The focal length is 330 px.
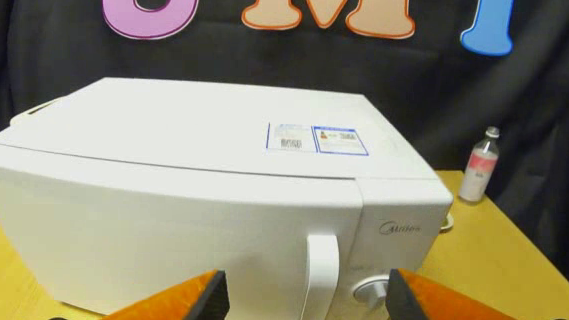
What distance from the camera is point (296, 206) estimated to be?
19.1 centimetres

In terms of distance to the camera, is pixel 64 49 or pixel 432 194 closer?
pixel 432 194

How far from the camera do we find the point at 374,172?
0.225m

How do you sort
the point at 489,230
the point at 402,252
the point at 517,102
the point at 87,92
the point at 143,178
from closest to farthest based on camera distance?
the point at 143,178
the point at 402,252
the point at 87,92
the point at 489,230
the point at 517,102

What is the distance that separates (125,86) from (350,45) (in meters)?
0.432

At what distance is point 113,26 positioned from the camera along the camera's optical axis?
606 millimetres

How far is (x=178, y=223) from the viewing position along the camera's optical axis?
0.645 ft

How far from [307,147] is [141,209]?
136mm

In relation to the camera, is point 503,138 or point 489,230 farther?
point 503,138

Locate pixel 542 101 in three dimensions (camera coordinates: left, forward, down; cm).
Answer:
(-64.4, 59.5, -15.5)

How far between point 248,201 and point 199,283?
0.228 feet

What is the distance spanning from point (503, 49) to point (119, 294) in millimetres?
831

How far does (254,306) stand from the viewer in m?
0.253

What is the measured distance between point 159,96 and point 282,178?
8.46 inches

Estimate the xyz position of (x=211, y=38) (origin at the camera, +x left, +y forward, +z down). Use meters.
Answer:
(0.156, 0.606, -0.282)

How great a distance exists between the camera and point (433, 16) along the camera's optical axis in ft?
1.763

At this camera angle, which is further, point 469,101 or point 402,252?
point 469,101

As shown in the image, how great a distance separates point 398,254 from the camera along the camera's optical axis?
0.739 ft

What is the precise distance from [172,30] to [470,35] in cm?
64.2

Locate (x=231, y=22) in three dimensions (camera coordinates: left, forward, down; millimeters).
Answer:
(112, 583, -311)

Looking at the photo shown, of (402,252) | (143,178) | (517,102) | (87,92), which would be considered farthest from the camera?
(517,102)

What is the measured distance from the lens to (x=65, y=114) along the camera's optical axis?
265 mm

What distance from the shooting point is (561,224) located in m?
0.652
